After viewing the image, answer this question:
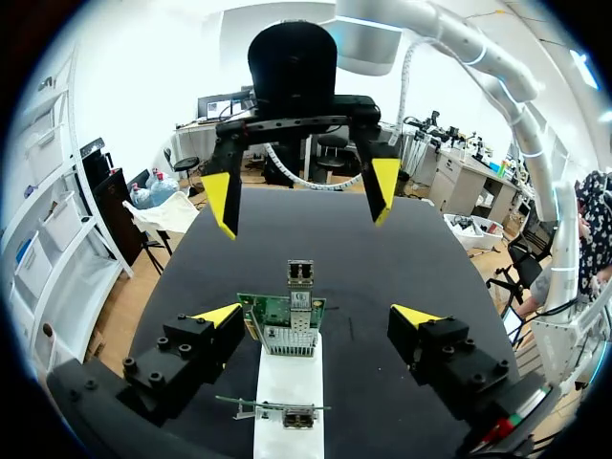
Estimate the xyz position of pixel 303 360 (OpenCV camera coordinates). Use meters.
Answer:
(-0.015, 0.163, 0.223)

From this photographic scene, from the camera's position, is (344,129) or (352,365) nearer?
(352,365)

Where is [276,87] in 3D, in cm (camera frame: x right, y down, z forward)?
(-3.1, -11.7, 12.8)

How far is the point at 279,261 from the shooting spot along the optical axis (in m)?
0.363

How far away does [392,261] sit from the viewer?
0.381 metres

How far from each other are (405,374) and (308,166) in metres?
2.223

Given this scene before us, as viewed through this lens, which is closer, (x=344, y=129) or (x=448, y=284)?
(x=448, y=284)

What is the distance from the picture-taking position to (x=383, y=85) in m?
2.050

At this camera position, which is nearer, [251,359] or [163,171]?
[251,359]

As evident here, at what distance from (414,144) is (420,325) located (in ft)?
8.551

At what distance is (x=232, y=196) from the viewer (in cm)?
13.6

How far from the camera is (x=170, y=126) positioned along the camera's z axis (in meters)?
1.829

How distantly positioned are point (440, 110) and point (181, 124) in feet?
11.985

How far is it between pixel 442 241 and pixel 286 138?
1.503 feet

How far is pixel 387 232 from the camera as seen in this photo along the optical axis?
1.479ft

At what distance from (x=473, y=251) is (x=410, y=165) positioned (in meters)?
1.320

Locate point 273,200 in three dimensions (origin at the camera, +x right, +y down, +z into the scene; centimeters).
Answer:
(-11.3, -8.9, 52.4)

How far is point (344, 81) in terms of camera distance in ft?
6.766

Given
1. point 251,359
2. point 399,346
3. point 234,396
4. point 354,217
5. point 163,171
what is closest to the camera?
point 399,346

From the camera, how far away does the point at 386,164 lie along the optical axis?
5.29 inches

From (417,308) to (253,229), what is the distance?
36.3 cm

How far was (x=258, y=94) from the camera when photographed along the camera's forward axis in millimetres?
131

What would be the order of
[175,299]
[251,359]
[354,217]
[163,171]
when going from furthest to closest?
[163,171] > [354,217] > [175,299] > [251,359]
